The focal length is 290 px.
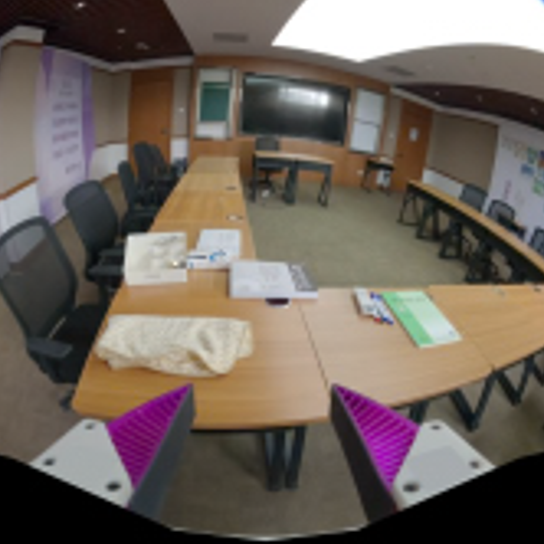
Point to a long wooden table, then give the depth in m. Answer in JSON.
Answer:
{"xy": [227, 375], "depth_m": 0.625}

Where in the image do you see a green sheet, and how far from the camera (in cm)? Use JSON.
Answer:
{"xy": [421, 319], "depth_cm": 87.0}

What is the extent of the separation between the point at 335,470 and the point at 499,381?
4.875 feet

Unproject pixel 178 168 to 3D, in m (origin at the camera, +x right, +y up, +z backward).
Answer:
(-1.084, 1.216, -3.087)

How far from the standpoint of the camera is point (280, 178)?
5546 millimetres

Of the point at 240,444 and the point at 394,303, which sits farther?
the point at 240,444

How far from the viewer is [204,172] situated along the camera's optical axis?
2.485 m

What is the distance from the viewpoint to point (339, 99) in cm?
516.5

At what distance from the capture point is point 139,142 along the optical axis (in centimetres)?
243.8

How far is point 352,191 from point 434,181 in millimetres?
2644

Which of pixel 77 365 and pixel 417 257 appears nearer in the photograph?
pixel 77 365

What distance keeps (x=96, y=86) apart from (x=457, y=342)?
5.731 m

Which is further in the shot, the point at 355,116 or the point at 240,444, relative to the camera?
the point at 355,116

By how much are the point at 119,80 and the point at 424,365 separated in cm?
637.4

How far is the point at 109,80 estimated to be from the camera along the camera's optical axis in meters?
3.888

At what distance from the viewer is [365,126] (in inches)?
219.92

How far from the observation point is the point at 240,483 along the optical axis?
3.144 ft

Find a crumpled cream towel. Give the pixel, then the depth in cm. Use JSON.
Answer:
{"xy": [175, 339], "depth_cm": 66.0}

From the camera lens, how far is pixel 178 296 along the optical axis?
858mm

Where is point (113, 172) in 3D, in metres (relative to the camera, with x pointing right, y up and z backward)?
(-3.326, 2.137, -5.112)
